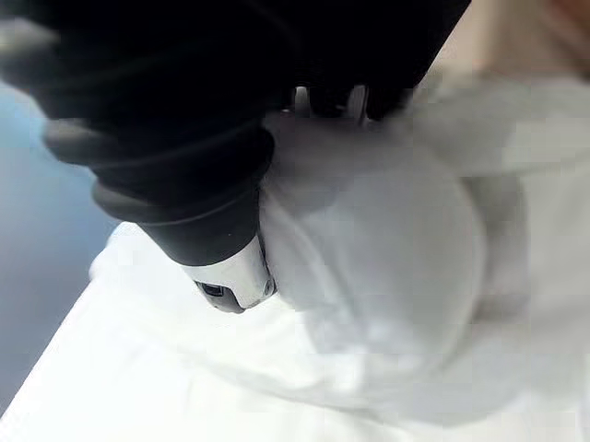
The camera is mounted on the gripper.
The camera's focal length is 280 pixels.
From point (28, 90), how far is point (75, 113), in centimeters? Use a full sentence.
The real-world distance between point (28, 90) and point (75, 113) is approximately 0.7 centimeters.

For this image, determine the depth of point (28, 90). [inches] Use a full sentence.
Point (28, 90) has a depth from the camera of 1.7 inches.

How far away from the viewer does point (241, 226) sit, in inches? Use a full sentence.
Point (241, 226) appears at a camera distance of 2.6 inches.

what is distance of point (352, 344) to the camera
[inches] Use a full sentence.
From where the picture was taken, point (352, 344) is about 4.4 inches away.

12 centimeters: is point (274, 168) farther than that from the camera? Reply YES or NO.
NO

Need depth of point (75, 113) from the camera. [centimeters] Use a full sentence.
Along the camera's viewing axis, point (75, 113) is 4.6 centimeters out.

